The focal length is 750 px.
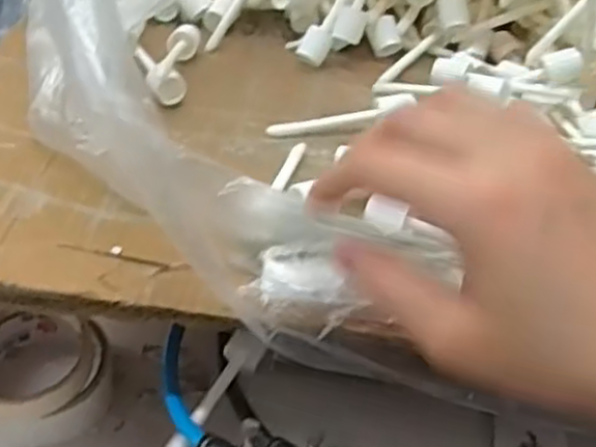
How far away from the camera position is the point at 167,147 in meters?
0.291

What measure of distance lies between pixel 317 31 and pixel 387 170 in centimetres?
26.0

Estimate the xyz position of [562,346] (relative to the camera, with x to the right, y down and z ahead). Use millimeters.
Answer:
(74, 35, 217)

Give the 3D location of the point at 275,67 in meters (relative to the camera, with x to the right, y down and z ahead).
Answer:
(-0.015, -0.100, 0.485)

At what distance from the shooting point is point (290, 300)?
31.5cm

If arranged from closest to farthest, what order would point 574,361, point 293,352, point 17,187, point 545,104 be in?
point 574,361, point 293,352, point 17,187, point 545,104

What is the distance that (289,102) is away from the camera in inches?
18.00

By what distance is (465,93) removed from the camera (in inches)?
10.15

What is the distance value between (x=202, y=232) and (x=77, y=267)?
0.231 ft

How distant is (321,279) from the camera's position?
1.034ft

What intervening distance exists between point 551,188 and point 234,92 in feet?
0.891

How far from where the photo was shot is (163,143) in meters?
0.290

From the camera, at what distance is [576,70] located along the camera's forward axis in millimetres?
446

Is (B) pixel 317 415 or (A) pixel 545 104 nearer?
(B) pixel 317 415

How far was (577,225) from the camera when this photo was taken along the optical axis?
21.9 cm

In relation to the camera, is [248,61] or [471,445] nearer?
[471,445]

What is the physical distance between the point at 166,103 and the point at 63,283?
0.151 meters

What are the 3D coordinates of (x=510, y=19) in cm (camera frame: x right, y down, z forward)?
(13.6, -13.1, 49.8)

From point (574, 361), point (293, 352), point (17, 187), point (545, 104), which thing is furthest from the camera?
point (545, 104)

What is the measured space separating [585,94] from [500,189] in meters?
0.274

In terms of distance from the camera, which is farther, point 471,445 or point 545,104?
point 545,104

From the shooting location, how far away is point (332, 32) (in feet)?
1.573

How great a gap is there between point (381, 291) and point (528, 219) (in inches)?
2.32
